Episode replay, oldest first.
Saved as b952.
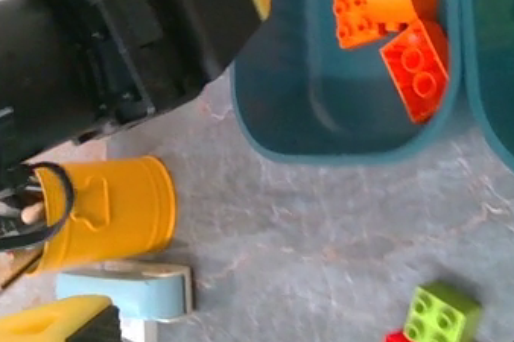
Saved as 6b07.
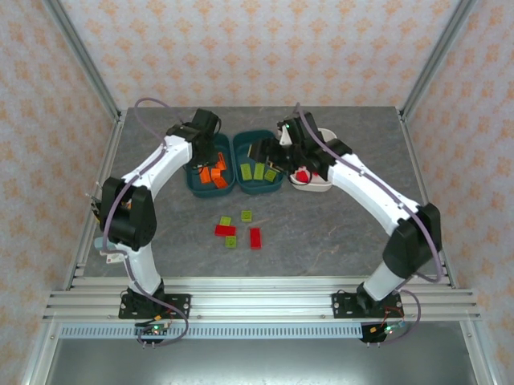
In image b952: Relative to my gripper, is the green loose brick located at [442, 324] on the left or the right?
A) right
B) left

A)

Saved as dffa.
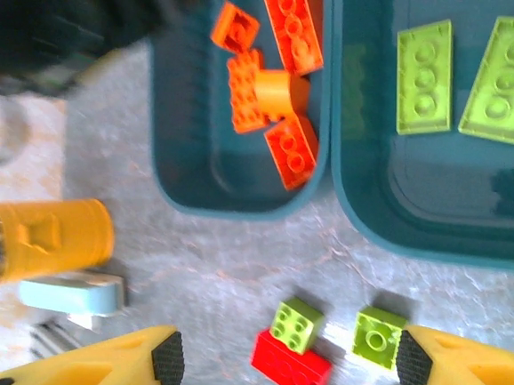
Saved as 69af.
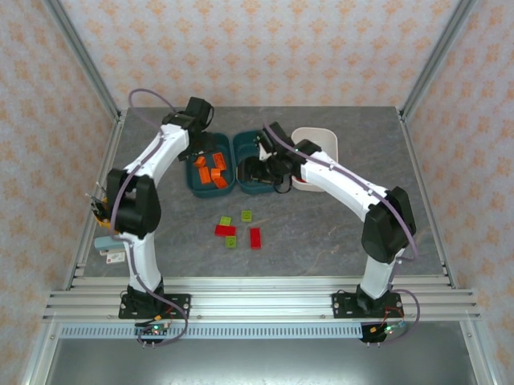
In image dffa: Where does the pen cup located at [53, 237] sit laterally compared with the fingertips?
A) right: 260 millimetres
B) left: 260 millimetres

B)

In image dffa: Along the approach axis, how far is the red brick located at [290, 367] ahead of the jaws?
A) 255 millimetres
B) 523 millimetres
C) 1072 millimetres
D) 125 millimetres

D)

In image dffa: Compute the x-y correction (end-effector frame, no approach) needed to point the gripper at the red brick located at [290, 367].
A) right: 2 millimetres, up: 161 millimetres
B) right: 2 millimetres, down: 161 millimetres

B)

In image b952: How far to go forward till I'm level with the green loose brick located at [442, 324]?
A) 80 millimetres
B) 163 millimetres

B)

